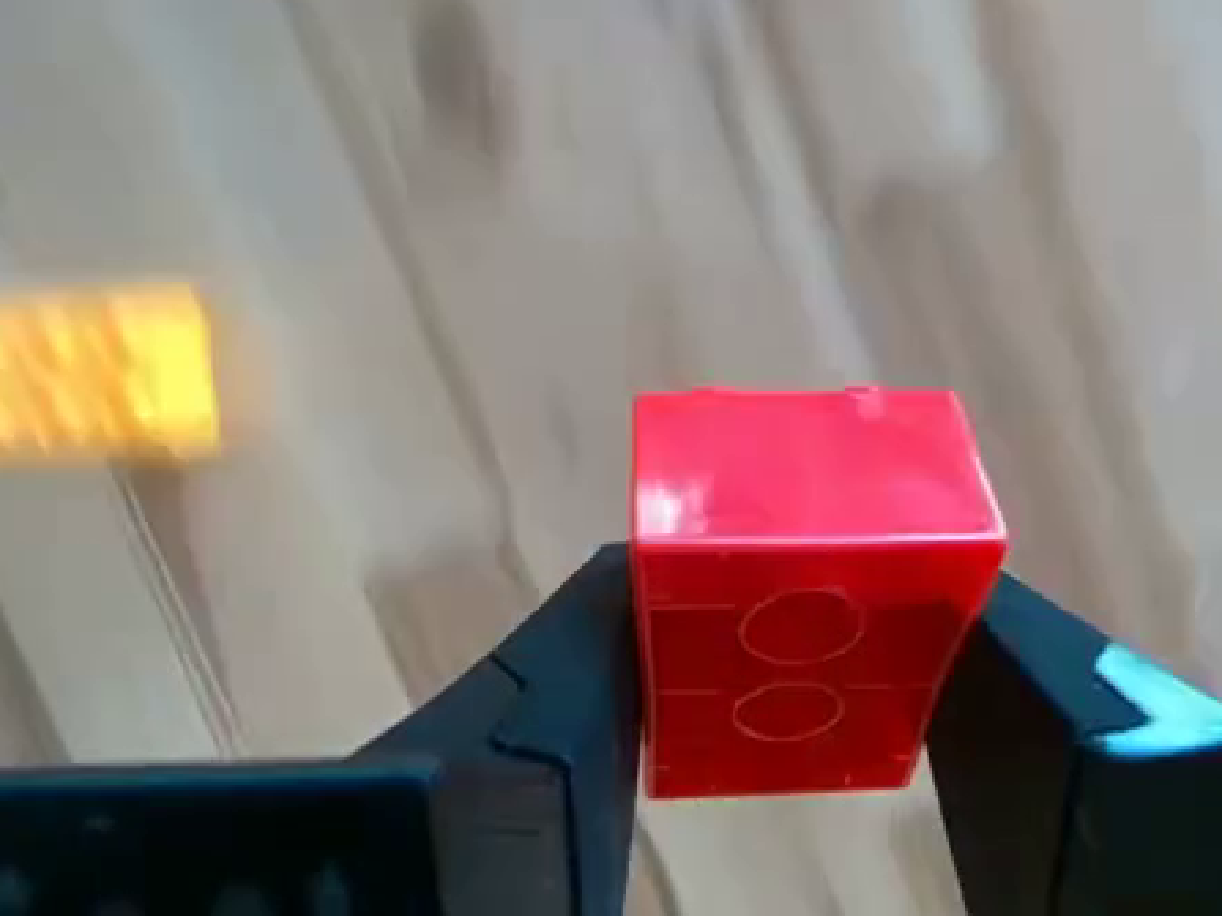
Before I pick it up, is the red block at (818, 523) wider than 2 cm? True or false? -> True.
